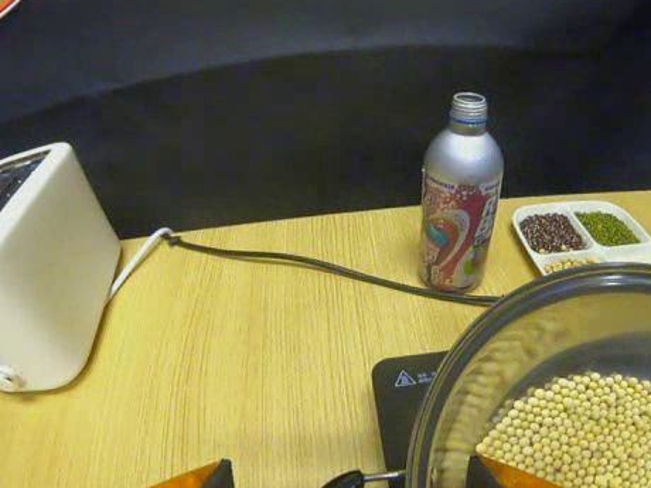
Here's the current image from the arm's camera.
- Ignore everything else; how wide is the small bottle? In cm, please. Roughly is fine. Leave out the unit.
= 6
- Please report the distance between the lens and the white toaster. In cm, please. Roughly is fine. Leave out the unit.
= 25
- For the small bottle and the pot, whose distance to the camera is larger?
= small bottle
